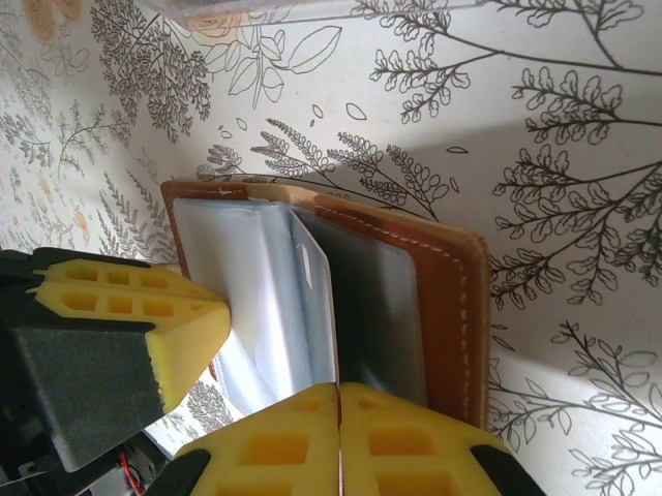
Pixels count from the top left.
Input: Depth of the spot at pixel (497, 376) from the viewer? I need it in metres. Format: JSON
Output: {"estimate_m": 0.105}
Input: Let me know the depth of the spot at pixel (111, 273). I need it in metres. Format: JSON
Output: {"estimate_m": 0.149}
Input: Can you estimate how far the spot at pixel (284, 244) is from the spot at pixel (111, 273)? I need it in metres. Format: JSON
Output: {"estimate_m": 0.072}
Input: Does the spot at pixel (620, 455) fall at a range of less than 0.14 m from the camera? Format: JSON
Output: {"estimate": true}
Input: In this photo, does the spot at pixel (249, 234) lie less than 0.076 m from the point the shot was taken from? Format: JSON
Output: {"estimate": false}
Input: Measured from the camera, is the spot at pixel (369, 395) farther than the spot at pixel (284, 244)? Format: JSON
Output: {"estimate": false}
